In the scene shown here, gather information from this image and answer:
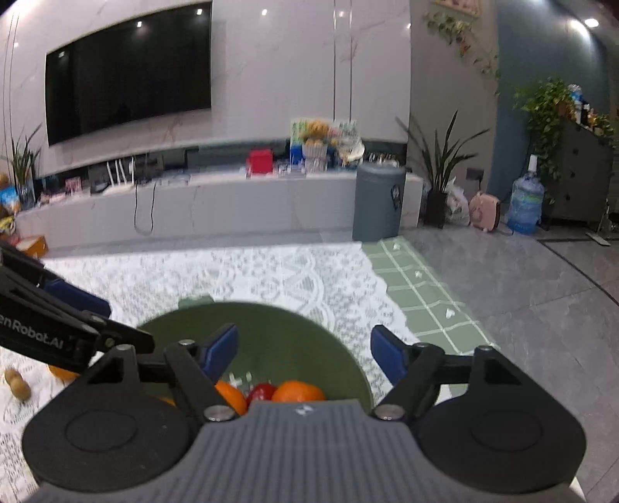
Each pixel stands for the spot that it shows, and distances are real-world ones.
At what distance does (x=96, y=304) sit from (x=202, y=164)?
168.1 cm

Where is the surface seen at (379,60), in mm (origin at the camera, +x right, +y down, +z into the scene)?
(453, -1219, 1421)

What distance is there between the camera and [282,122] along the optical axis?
156.6 centimetres

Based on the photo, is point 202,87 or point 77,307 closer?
point 77,307

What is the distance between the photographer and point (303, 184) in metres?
1.49

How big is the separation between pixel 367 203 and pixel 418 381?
1365 mm

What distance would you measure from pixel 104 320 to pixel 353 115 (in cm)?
176.7

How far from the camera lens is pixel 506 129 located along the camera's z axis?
5.458 feet

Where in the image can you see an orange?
[62,372]

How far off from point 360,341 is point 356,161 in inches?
58.43

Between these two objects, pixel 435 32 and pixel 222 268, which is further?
pixel 435 32

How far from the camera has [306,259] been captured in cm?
48.0

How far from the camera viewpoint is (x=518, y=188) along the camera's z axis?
163.9cm

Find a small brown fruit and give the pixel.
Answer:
(17, 383)

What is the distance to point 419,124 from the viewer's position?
5.381ft

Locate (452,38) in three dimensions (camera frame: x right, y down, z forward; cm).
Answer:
(99.9, -150.6, 133.3)

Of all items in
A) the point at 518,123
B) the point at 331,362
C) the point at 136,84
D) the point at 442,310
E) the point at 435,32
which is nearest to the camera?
the point at 331,362

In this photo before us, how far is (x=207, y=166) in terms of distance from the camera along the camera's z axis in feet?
5.45

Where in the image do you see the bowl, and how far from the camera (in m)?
(290, 329), 0.232 m

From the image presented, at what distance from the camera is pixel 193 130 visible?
1.51 m

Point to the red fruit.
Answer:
(261, 392)
